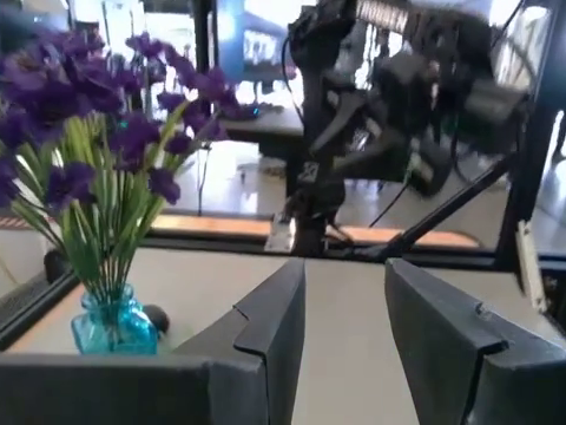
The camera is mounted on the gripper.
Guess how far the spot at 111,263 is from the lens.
Approximately 0.348 metres.
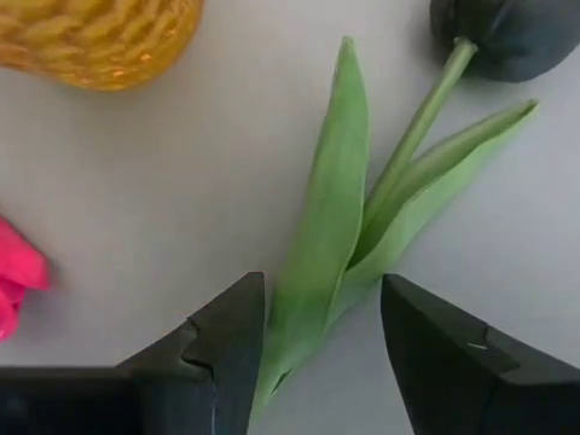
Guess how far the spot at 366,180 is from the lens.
Approximately 0.110 metres.
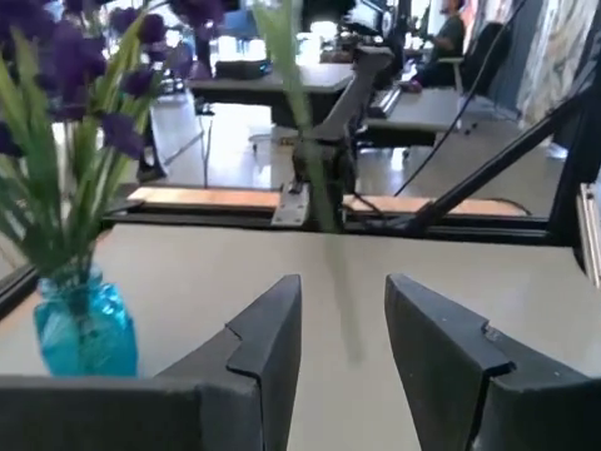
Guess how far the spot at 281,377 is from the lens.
Approximately 0.073 metres.
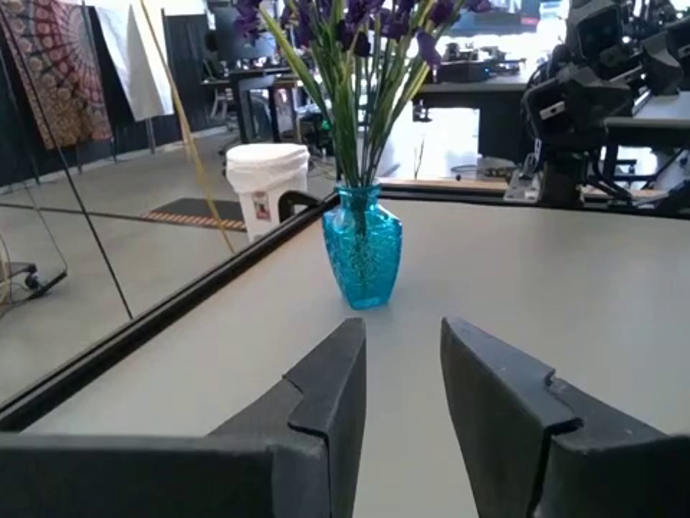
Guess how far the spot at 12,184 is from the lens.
Approximately 4.252 metres.
